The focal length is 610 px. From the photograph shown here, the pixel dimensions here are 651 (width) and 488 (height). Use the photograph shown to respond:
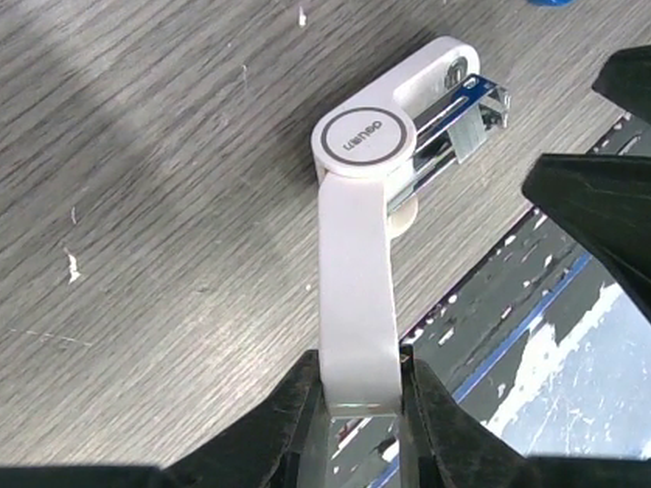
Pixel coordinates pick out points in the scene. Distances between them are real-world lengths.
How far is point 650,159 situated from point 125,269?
0.122 meters

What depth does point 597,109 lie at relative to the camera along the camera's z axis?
0.255 metres

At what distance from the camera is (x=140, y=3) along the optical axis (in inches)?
5.02

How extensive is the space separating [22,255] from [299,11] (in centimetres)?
8.3

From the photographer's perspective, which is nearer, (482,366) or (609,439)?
(482,366)

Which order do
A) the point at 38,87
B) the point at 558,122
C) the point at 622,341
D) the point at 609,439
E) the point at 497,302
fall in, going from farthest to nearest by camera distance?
1. the point at 609,439
2. the point at 622,341
3. the point at 497,302
4. the point at 558,122
5. the point at 38,87

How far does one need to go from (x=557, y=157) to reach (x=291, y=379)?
8.1 centimetres

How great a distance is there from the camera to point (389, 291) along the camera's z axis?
12.4 centimetres

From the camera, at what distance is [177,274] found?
159 mm

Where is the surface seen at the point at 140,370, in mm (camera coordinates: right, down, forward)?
(-49, 34, 164)

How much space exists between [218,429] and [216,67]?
4.35 inches

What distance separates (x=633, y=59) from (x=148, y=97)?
123mm

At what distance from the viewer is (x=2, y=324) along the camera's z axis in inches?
5.36

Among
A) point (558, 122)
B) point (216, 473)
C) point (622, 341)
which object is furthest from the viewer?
point (622, 341)

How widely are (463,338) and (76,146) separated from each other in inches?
7.29

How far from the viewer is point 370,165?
5.67 inches

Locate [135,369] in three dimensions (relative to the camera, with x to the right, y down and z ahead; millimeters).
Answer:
(-50, 33, 163)

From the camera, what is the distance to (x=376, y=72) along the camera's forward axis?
17.3cm

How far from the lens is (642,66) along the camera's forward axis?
0.522 ft

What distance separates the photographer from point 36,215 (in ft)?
0.431

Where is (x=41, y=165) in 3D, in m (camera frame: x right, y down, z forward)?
(-0.057, -0.016, 0.128)

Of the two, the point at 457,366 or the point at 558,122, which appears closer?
the point at 558,122
